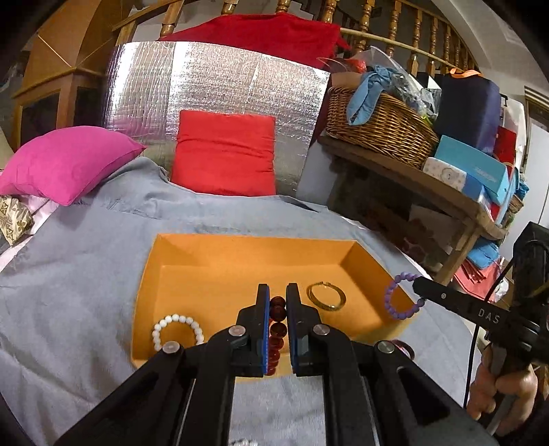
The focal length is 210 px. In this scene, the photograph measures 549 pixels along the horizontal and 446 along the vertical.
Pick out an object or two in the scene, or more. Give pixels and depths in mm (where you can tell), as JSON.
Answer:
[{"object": "gold bangle", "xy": [326, 296]}, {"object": "wooden shelf", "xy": [412, 178], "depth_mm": 500}, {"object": "red cushion", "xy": [225, 154], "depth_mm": 722}, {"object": "white bead bracelet", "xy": [177, 330]}, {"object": "open orange box", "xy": [192, 250], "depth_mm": 305}, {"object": "wicker basket", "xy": [377, 124], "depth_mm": 569}]

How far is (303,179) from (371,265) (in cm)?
78.9

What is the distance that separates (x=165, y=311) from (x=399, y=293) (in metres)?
0.347

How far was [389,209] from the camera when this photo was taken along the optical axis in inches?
35.07

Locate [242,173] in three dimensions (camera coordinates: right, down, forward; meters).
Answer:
(-0.116, -0.226, 0.732)

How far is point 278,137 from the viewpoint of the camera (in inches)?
34.95

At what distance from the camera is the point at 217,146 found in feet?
2.361

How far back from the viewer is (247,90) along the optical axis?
0.735m

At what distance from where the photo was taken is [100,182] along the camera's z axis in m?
0.374

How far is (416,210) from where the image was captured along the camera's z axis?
758mm

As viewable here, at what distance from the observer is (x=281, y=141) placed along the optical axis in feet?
2.950

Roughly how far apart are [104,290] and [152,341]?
12.3 centimetres

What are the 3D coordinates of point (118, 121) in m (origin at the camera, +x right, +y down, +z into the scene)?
(-0.662, -0.485, 0.609)

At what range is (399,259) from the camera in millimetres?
517

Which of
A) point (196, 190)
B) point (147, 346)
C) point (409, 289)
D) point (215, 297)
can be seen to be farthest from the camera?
point (196, 190)

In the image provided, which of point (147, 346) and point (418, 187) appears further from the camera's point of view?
point (418, 187)

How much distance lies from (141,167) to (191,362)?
1.882 ft

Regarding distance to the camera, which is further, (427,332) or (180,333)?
(427,332)
